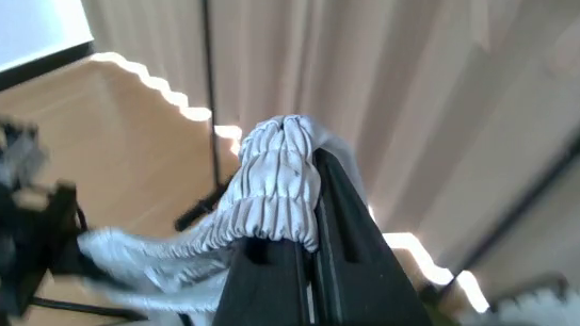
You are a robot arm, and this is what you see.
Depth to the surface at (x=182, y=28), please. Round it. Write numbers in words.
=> one hundred thirteen centimetres
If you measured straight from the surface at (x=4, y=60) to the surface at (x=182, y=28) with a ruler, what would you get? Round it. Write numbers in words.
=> one hundred five centimetres
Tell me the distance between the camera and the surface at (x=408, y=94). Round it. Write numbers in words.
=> eighty-five centimetres
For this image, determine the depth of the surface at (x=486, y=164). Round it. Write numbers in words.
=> eighty-seven centimetres
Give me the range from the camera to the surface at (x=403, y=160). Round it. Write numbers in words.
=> one hundred centimetres
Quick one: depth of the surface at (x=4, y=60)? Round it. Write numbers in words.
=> one hundred fifty-four centimetres
